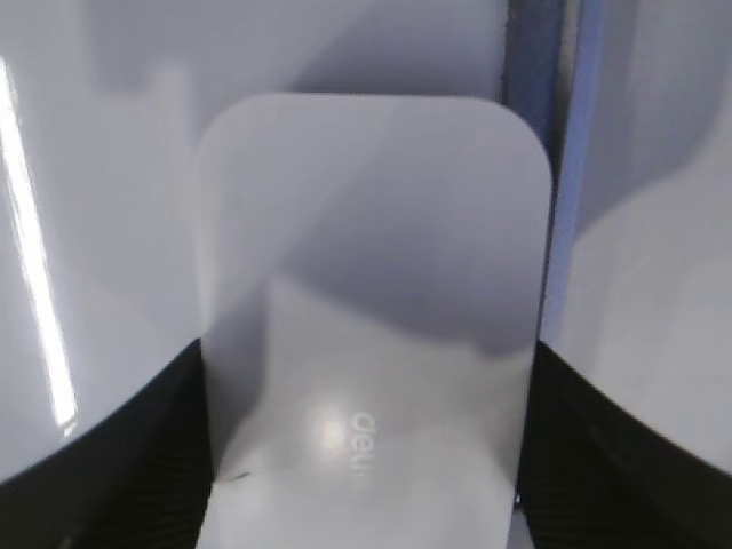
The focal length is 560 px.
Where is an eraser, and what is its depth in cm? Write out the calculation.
Location: (372, 263)
Opposite edges: (212, 321), (537, 322)
Size in the image = sqrt((537 - 212)^2 + (322 - 321)^2) = 325 px
Actual size ≈ 5.9 cm
Depth = focal length * actual size / size in the image = 560 * 5.9 / 325 = 10.2 cm
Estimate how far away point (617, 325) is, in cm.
14.7
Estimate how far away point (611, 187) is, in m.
0.13
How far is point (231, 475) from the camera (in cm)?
11.2
